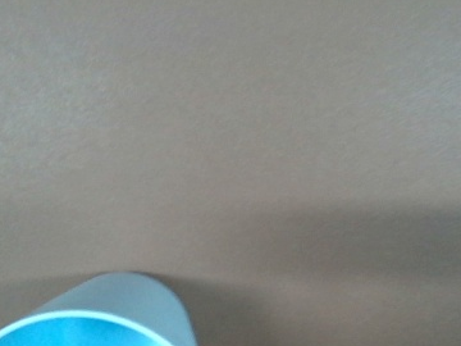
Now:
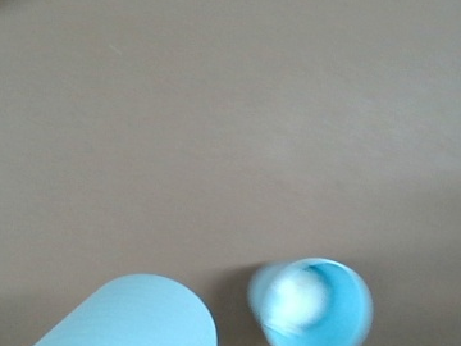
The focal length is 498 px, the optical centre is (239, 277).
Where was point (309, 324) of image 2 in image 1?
out of view
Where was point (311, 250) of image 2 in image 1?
out of view
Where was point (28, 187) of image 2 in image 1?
out of view
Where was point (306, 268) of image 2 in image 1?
out of view
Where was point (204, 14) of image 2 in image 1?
out of view
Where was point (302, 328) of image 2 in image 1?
out of view
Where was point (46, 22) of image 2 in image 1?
out of view
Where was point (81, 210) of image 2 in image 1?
out of view
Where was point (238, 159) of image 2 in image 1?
out of view
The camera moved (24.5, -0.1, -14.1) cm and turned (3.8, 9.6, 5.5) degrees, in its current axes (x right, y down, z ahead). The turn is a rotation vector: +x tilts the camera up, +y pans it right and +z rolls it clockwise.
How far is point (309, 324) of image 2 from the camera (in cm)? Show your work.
Match in image 1: out of view, so can't triangulate
Depth ≈ 41.5 cm
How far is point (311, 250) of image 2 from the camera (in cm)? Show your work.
Match in image 1: out of view, so can't triangulate
Depth ≈ 43.1 cm
